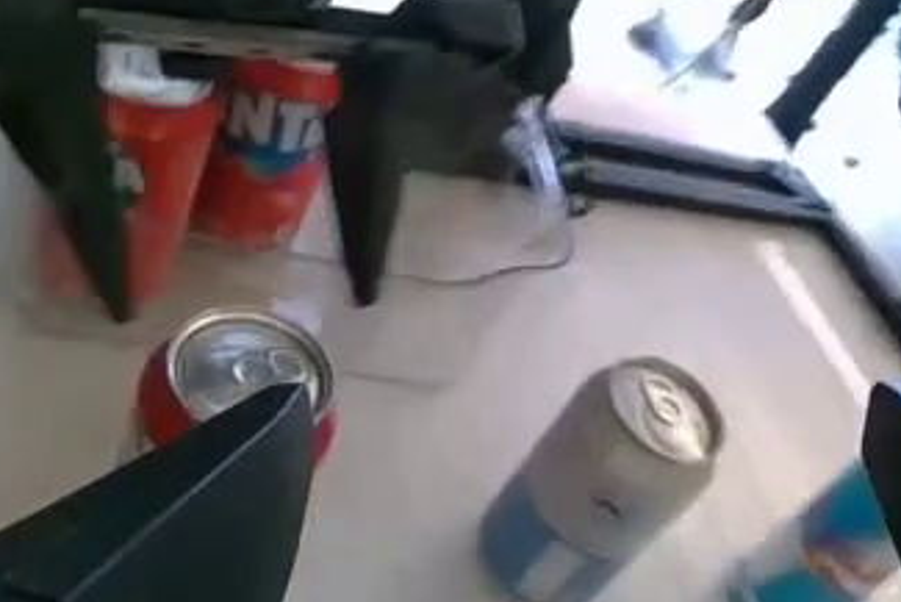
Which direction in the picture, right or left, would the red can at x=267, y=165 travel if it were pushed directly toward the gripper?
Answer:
right
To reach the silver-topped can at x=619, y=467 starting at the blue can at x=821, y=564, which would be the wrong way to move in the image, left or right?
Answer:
right
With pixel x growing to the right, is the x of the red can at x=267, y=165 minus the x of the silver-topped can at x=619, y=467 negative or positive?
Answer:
negative
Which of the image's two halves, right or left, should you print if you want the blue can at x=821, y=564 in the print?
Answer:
right
